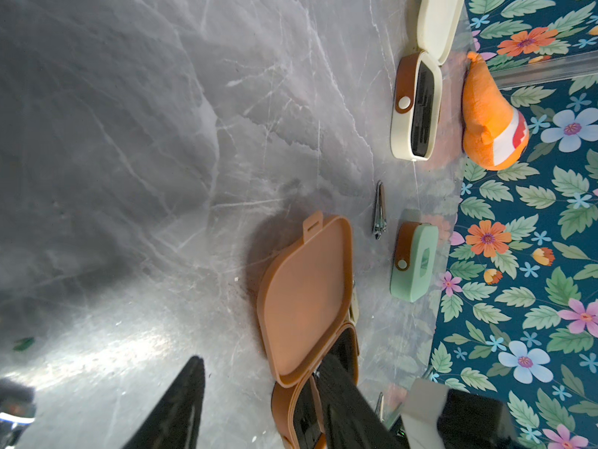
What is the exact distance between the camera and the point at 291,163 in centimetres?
17.8

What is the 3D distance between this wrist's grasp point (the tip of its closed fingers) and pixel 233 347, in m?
0.08

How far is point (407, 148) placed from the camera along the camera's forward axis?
0.30m

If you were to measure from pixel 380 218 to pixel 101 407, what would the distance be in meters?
0.28

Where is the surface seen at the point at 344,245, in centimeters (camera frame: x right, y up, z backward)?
(3.7, -1.8, -22.4)

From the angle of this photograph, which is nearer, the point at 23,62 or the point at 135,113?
the point at 23,62

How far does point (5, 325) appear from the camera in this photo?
2.95 inches

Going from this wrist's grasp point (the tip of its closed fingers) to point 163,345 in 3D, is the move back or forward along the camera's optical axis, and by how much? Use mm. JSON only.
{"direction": "forward", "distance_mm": 28}

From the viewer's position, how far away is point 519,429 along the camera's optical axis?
0.66 metres

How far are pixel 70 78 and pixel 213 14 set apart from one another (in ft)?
0.24

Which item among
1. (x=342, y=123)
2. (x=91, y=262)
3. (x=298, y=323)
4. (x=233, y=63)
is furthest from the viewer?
(x=342, y=123)

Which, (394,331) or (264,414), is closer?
(264,414)

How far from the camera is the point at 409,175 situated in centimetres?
38.1

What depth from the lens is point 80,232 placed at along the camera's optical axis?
89mm

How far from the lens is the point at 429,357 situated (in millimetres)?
771

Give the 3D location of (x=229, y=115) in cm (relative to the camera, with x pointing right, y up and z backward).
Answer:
(-3.9, 5.6, -13.5)

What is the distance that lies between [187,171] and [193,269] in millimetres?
49

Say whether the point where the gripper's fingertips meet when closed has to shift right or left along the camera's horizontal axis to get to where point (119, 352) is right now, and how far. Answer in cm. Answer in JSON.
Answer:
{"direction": "left", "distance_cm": 7.1}

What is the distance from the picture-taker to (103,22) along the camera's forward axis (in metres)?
0.09

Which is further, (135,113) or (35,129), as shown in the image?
(135,113)

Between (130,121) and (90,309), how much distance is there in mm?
77

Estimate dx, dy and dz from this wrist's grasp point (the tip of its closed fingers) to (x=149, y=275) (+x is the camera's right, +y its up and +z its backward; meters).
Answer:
(-0.060, 0.028, -0.018)

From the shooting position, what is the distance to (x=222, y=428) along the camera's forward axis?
162mm

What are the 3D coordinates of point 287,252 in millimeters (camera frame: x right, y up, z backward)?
(-9, -16, -158)

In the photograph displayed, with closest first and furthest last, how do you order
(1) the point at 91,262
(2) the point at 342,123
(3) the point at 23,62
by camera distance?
(3) the point at 23,62 → (1) the point at 91,262 → (2) the point at 342,123

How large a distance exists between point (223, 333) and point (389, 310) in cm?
31.7

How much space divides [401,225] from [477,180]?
1.520ft
